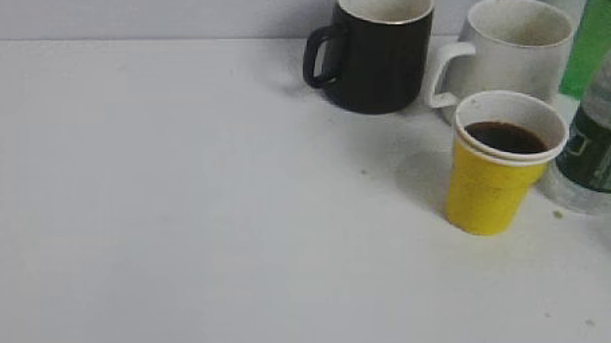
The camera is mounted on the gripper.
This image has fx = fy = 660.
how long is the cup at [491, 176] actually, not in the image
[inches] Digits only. 3.9
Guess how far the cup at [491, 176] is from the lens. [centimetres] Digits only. 44.5
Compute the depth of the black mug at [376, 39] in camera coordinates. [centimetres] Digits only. 54.3
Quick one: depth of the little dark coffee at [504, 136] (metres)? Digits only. 0.480
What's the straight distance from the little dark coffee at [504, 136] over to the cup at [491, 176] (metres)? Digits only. 0.053
